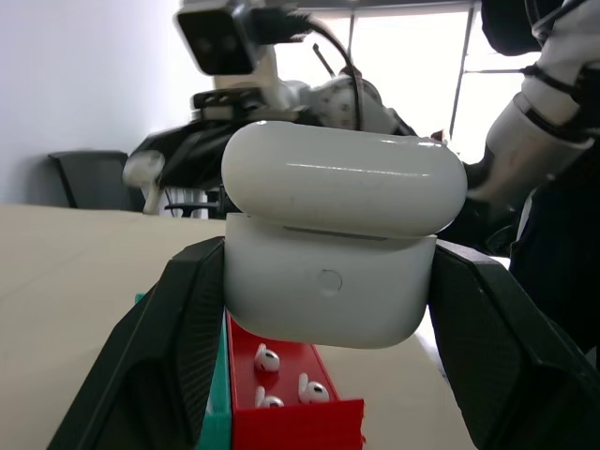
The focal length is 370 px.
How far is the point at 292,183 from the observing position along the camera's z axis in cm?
7.7

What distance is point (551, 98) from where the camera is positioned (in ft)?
0.922

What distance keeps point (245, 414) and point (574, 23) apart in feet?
1.086

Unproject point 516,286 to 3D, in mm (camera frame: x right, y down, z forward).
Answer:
(41, 11, 69)

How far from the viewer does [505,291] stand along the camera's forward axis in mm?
68

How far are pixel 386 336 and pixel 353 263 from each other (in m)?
0.018

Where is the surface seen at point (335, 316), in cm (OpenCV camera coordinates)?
(0.8, 2.0, 8.4)

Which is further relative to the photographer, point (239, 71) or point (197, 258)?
point (239, 71)

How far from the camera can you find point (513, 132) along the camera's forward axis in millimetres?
311

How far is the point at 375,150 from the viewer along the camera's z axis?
0.079m

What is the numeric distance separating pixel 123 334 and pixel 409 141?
6.9cm

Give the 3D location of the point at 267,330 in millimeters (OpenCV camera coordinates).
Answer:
(-8, 25, 89)

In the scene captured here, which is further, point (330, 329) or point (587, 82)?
point (587, 82)

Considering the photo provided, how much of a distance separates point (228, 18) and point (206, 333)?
18.3 cm

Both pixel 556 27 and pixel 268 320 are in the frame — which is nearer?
pixel 268 320

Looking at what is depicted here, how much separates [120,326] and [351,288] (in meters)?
0.047

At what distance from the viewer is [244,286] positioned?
0.286ft

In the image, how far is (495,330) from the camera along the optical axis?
0.063 meters

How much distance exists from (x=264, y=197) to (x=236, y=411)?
129 millimetres

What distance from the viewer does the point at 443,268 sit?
3.38 inches

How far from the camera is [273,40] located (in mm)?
215
